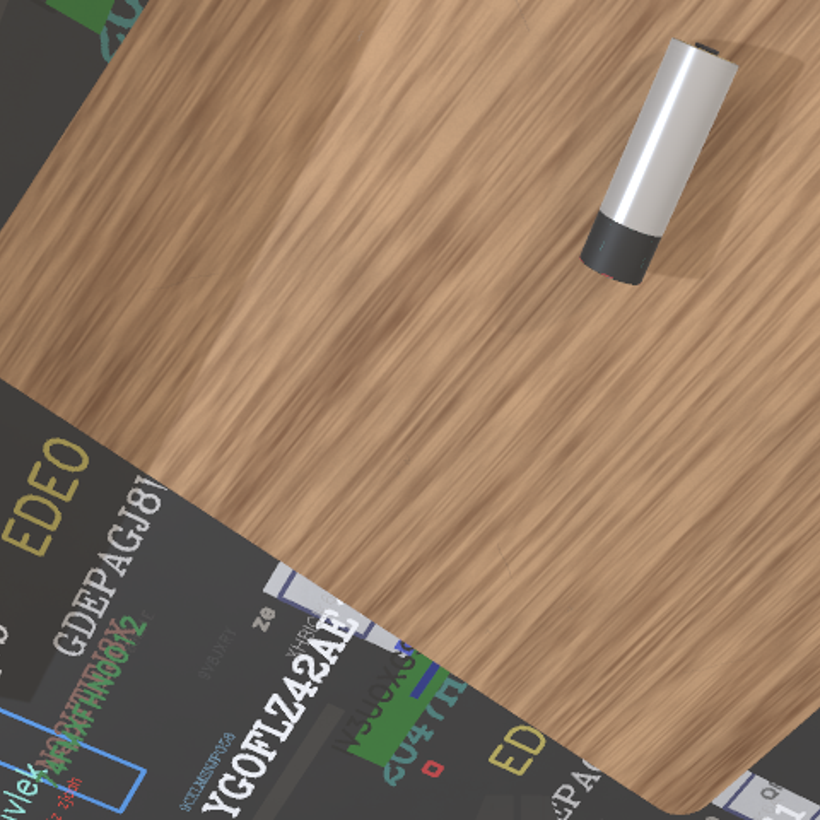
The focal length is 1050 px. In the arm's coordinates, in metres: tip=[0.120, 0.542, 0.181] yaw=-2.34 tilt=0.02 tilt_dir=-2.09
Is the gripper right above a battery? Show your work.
Battery: at (658, 161)
Where the gripper would land: (509, 269)
Error right in the picture ≈ 0.043 m
Error up in the picture ≈ 0.039 m
Picture right, in the arm's axes = (cos(yaw), sin(yaw)) = (cos(-2.34), sin(-2.34)) = (-0.696, -0.718)
Picture up, in the arm's axes = (-sin(yaw), cos(yaw)) = (0.718, -0.696)
Move = error right * picture right + error up * picture up = 0.043 * (-0.696, -0.718) + 0.039 * (0.718, -0.696) = (-0.002, -0.058) m
New position = tip + move = (0.120, 0.542) + (-0.002, -0.058) = (0.118, 0.484) m
Length of the move = sqrt((-0.002)^2 + (-0.058)^2) = 0.058 m
Lined up (within 0.02 m)? 0.058 >= 0.02, so no
